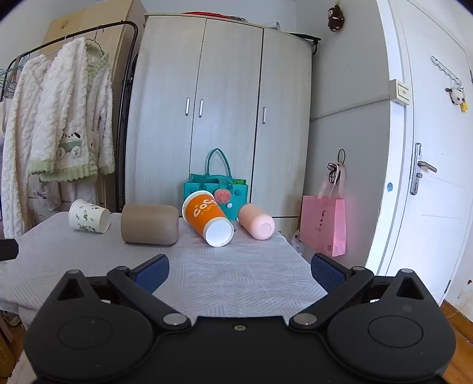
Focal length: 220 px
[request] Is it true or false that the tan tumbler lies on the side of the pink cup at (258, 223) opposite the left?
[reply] false
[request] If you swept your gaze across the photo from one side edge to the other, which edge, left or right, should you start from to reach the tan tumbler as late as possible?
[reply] right
